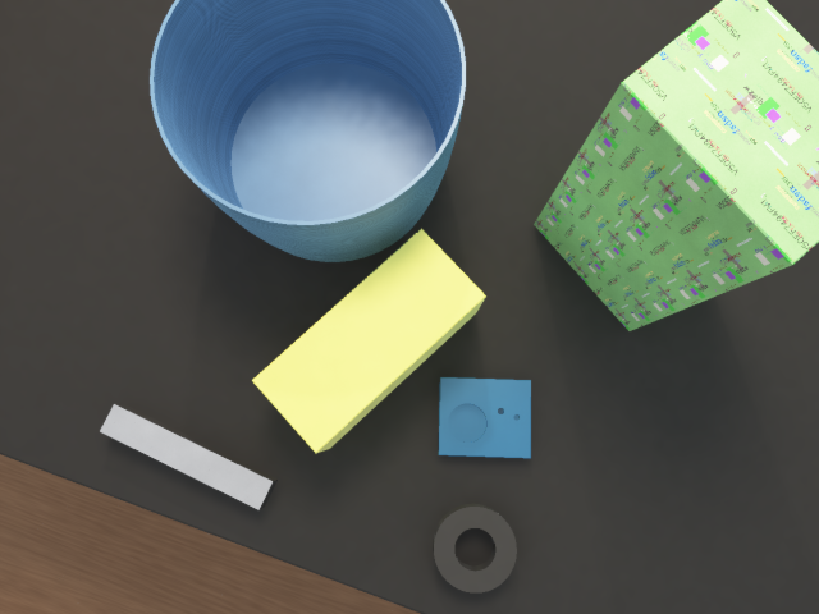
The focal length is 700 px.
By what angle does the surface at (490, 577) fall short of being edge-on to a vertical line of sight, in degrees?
90 deg

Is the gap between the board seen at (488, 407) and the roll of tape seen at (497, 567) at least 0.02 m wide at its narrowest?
yes

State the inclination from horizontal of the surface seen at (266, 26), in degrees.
85 deg

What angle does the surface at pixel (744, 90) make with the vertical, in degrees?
90 deg

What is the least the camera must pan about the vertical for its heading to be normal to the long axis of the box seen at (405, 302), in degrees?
43 deg

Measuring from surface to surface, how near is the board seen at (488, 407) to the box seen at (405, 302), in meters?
0.02 m

